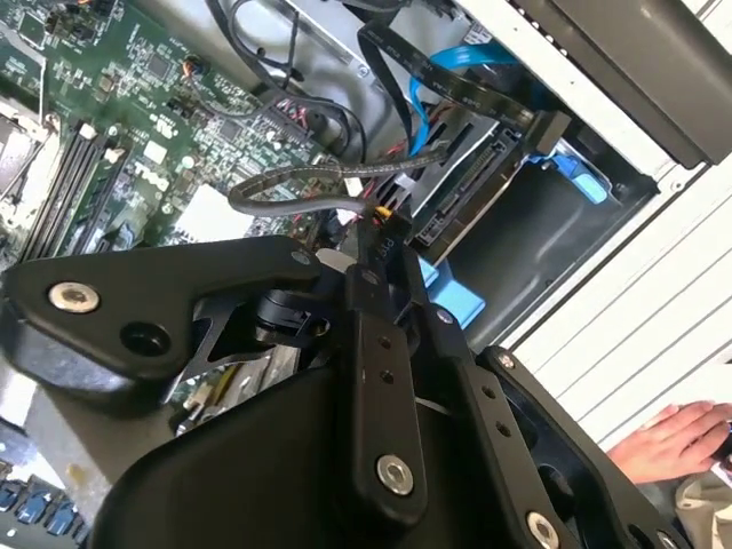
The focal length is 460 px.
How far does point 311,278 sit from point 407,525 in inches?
2.38

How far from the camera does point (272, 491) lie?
0.063m

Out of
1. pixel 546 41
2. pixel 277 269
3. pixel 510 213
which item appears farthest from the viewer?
pixel 510 213

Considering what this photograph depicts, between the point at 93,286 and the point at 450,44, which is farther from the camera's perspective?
the point at 450,44

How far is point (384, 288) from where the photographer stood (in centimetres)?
12.1

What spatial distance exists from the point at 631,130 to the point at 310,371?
156 mm

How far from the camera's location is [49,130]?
31.7cm

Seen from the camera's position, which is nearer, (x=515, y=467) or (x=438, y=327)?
(x=515, y=467)

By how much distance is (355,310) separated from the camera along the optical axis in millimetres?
100

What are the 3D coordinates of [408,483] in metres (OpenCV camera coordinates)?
(0.007, 0.031, 0.066)

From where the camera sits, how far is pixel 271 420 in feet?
0.241

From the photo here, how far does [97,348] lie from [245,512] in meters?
0.031

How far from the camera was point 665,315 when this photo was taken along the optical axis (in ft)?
1.276

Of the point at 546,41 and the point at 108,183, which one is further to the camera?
the point at 108,183

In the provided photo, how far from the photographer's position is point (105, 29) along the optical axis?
294 millimetres

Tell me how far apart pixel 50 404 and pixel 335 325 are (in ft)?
0.184

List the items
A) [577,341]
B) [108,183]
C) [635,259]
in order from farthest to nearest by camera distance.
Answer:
[577,341], [635,259], [108,183]

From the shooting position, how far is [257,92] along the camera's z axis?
1.031 ft

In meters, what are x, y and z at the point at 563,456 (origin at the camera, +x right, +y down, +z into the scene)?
(0.043, 0.040, 0.098)

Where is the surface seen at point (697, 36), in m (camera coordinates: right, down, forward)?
(0.119, -0.085, 0.161)

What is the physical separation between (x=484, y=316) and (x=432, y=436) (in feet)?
0.538

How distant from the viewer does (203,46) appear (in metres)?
0.306

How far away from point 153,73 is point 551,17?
0.853 feet
